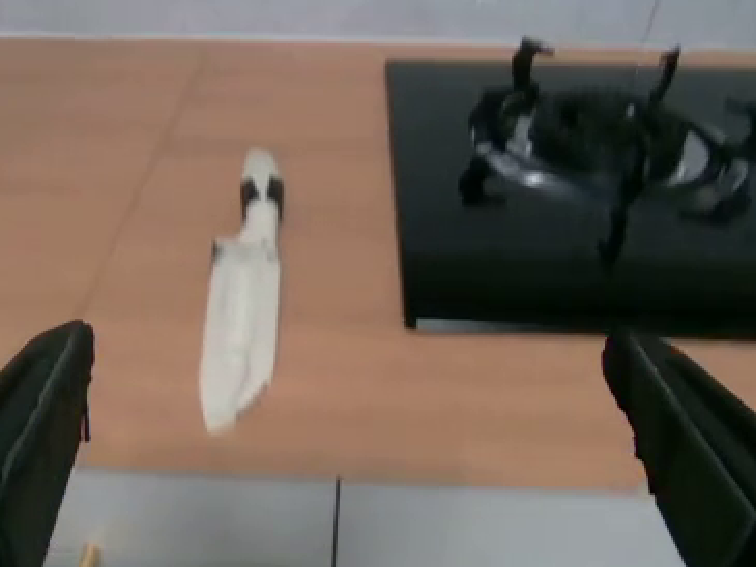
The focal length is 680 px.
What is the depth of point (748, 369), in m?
0.369
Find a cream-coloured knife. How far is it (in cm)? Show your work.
Position in the image: (239, 344)
Edge pixels: (209, 287), (279, 295)
Apparent size = √((279 - 209)² + (295 - 287)²) = 70 px
Physical size ≈ 4.0 cm
Depth = focal length × physical size / apparent size = 680 × 4.0 / 70 = 38.9 cm
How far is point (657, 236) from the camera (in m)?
0.452
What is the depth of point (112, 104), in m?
0.568
